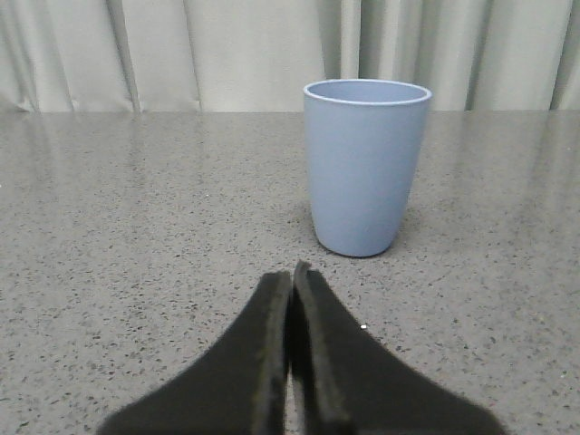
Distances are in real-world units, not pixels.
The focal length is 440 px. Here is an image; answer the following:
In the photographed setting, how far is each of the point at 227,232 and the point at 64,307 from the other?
117 millimetres

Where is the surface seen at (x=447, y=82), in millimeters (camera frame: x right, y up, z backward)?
(241, 177, -687)

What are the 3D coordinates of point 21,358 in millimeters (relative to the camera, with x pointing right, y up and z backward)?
(-126, -75, -210)

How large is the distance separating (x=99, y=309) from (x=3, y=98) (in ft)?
1.763

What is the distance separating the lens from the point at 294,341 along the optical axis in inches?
4.13

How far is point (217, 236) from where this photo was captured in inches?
12.63

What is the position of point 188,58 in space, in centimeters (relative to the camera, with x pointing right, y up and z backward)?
(-14.5, 19.8, -63.7)

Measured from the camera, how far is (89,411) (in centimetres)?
18.4

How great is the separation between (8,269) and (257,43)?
0.460 metres

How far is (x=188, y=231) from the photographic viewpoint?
0.326 m

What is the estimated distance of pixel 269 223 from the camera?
34.0 centimetres

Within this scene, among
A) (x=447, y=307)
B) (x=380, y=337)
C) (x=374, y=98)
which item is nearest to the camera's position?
(x=380, y=337)

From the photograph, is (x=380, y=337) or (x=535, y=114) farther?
(x=535, y=114)

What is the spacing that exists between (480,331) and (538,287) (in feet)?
0.208

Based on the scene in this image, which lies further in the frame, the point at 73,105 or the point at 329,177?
the point at 73,105

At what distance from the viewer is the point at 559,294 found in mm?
261

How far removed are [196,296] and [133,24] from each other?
1.569ft

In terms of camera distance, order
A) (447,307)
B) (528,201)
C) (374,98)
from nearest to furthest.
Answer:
(447,307) → (374,98) → (528,201)

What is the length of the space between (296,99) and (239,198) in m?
0.328

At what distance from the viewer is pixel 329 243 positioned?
29.9 centimetres

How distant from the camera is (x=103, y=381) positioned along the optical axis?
0.197 metres

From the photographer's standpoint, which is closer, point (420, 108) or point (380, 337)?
point (380, 337)

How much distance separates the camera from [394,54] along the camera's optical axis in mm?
665
